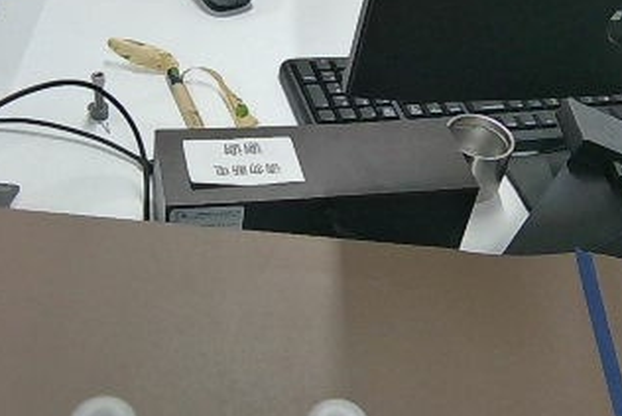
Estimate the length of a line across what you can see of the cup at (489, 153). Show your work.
True size ≈ 5.9 cm
Edge pixels: (474, 115), (500, 181)
Size in the image = √((500 - 474)² + (181 - 115)²) = 71 px
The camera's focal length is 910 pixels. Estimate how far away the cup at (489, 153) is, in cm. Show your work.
Depth = focal length · true size / size in the image = 910 · 5.9 / 71 = 75.6 cm
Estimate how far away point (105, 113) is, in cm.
75.7
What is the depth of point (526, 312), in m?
0.525
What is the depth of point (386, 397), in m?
0.464
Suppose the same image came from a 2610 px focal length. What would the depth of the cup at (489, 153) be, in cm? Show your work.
Depth = focal length · true size / size in the image = 2610 · 5.9 / 71 = 216.9 cm
